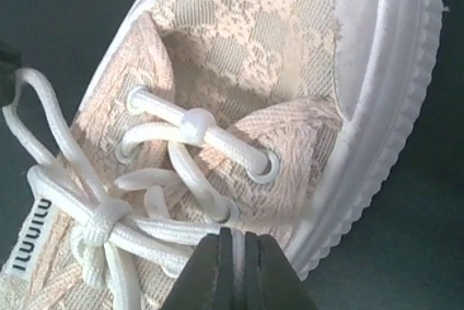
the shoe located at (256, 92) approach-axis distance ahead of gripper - 2.4 in.
